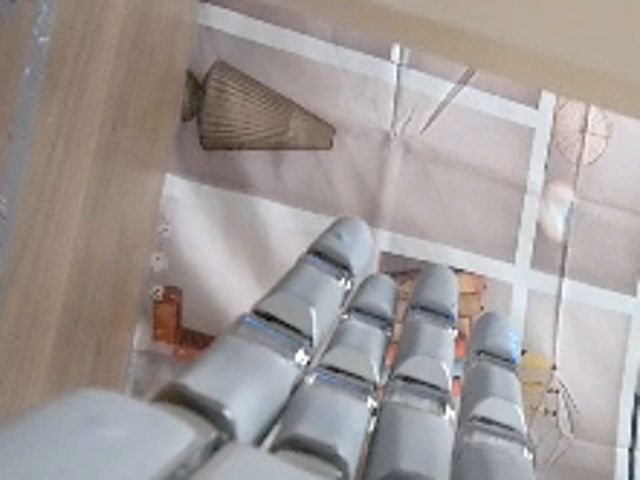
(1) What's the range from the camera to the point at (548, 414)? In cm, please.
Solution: 60.8 cm
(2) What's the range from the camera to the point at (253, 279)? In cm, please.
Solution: 61.3 cm
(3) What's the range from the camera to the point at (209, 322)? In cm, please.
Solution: 60.6 cm
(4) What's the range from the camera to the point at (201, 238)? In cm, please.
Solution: 61.6 cm
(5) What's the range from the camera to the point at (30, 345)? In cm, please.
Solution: 39.4 cm
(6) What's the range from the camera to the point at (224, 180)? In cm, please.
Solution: 62.5 cm
